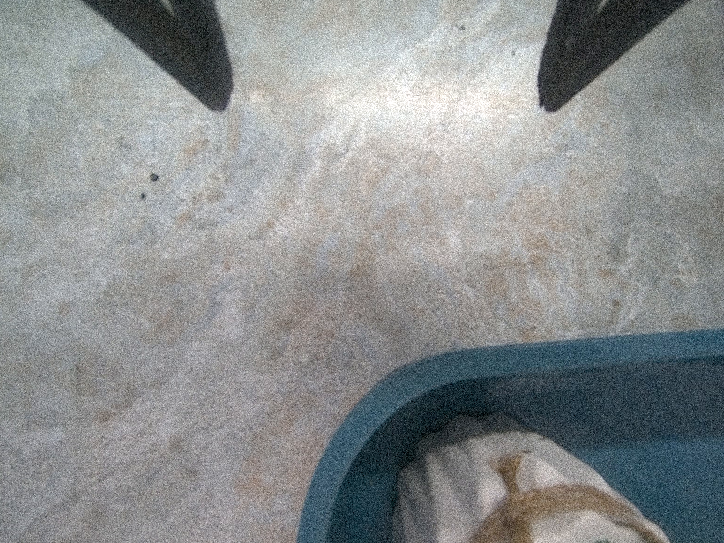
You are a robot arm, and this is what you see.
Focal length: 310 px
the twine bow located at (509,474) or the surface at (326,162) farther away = surface at (326,162)
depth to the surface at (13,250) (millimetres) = 156
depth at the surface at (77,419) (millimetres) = 151
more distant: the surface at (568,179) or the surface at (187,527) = surface at (568,179)
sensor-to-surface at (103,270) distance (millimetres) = 157
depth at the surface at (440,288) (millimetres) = 164
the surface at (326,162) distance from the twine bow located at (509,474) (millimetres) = 150
